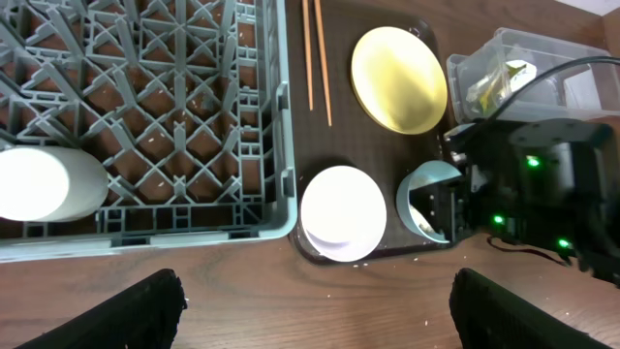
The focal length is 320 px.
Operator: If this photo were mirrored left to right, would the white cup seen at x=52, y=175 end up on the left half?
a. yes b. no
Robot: b
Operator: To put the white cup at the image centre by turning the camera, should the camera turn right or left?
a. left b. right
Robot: a
